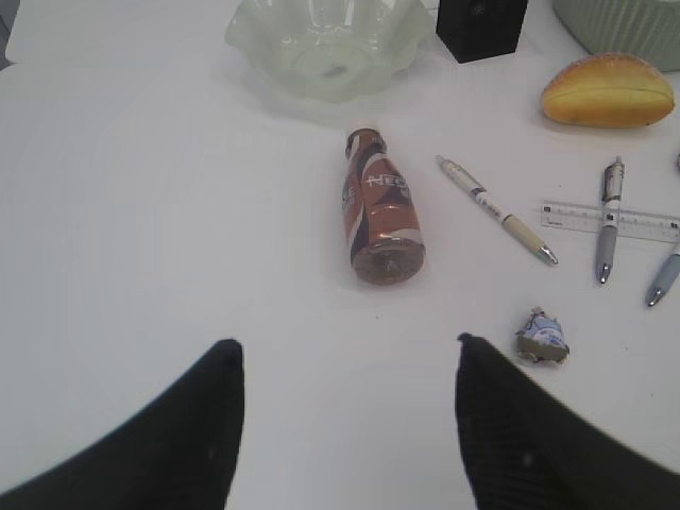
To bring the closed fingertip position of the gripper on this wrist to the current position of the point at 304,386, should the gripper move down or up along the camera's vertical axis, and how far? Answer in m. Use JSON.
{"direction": "down", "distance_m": 0.071}

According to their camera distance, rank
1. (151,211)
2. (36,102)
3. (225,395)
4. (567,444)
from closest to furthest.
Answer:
1. (567,444)
2. (225,395)
3. (151,211)
4. (36,102)

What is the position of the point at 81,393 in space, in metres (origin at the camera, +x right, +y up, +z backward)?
(-0.179, -0.107, -0.363)

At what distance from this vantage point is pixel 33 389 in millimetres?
366

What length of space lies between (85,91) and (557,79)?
490 millimetres

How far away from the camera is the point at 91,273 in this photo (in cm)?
42.5

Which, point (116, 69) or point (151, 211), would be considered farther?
point (116, 69)

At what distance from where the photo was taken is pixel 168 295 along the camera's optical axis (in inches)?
16.18

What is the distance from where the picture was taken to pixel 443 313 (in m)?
0.397

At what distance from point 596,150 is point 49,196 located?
0.512 m

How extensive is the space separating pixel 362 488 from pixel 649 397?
0.203 meters

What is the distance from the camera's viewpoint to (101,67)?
60.0 cm

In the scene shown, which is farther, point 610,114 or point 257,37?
point 257,37

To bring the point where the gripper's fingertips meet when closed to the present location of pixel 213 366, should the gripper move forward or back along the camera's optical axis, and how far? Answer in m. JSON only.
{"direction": "back", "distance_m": 0.019}

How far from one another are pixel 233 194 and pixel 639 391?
0.353 m

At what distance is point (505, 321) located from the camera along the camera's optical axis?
39.2 cm

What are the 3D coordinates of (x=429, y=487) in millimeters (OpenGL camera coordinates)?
(54, -153, -323)

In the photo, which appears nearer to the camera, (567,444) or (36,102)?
(567,444)

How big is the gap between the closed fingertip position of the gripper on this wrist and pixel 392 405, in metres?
0.250

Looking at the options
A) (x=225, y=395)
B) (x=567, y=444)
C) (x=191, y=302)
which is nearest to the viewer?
(x=567, y=444)

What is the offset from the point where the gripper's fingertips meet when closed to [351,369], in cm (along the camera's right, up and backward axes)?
(0.5, -6.1, -25.0)

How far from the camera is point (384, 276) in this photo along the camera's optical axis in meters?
0.399

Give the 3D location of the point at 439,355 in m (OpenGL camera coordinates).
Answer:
(0.070, -0.084, -0.376)

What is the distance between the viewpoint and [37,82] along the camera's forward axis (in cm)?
58.5

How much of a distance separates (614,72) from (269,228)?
0.346 metres

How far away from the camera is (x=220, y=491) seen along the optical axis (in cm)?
10.2

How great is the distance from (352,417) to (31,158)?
1.303 feet
